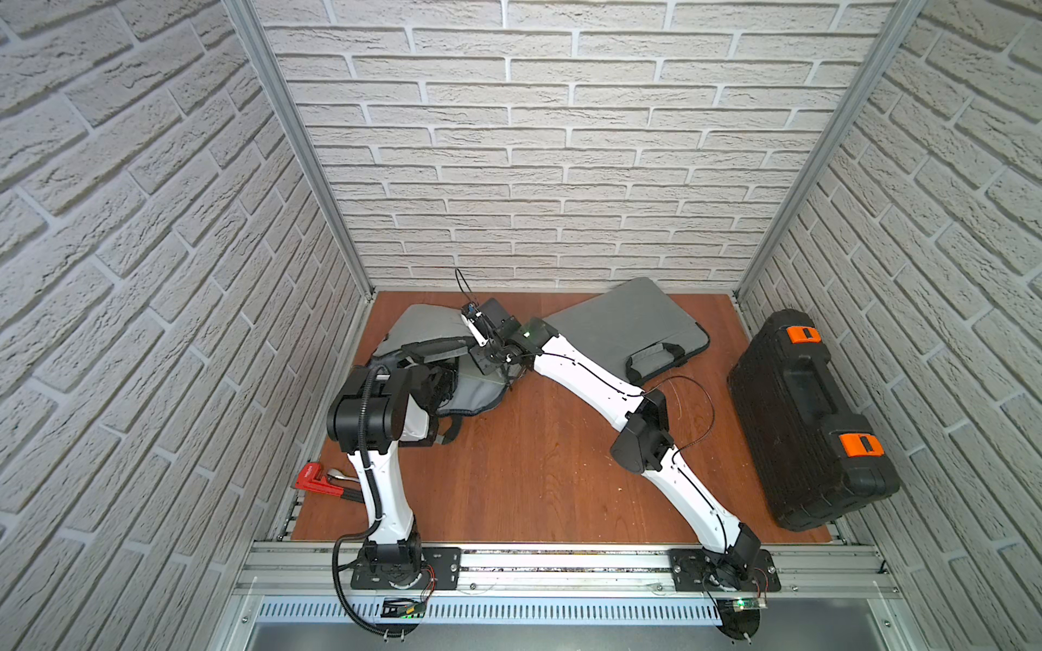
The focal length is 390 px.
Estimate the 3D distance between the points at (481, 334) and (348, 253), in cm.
62.1
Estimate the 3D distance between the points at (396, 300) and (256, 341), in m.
0.47
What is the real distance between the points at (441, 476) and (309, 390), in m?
0.40
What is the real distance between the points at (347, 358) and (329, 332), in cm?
10.4
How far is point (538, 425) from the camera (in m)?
0.95
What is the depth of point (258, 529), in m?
0.80
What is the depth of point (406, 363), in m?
0.95
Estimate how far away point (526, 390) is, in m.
1.01
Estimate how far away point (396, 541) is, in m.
0.64
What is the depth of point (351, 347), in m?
1.15
